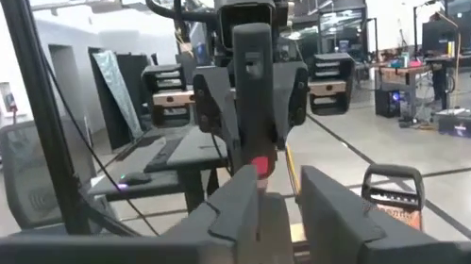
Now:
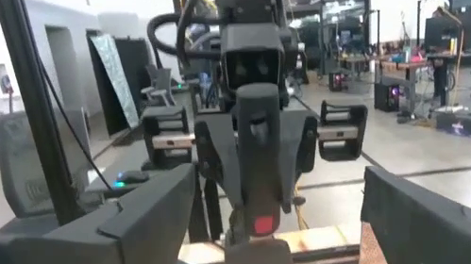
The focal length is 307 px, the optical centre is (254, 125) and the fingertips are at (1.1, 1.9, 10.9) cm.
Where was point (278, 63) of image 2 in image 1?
[270, 16]
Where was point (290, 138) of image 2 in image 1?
[282, 87]
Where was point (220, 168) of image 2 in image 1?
[218, 117]
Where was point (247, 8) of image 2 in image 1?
out of view
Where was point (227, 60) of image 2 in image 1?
[222, 17]
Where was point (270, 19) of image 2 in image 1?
out of view
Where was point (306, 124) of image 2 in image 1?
[297, 75]
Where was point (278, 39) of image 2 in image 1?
out of view
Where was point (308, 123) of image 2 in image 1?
[299, 73]
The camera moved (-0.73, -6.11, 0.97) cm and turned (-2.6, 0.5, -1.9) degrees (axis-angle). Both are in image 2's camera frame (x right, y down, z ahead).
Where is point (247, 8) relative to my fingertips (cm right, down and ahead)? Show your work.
Match in image 1: out of view, so can't triangulate
Depth ≈ 27.8 cm
Right of the camera = (x - centre x) × depth / focal length = (247 - 254) × 27.8 / 307 = -0.6 cm
Down from the camera = (y - centre y) × depth / focal length = (8 - 125) × 27.8 / 307 = -10.6 cm
Offset = (right, down, depth) - fingertips = (-0.6, -10.6, 27.8) - (1.1, 1.9, 10.9) = (-1.7, -12.5, 16.9) cm
Between the fingers? no
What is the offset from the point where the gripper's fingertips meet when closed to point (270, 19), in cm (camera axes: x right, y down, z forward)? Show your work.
Match in image 1: out of view, so can't triangulate
Depth ≈ 28.5 cm
Right of the camera = (x - centre x) × depth / focal length = (270 - 254) × 28.5 / 307 = 1.5 cm
Down from the camera = (y - centre y) × depth / focal length = (19 - 125) × 28.5 / 307 = -9.8 cm
Offset = (right, down, depth) - fingertips = (1.5, -9.8, 28.5) - (1.1, 1.9, 10.9) = (0.4, -11.7, 17.6) cm
Between the fingers? no
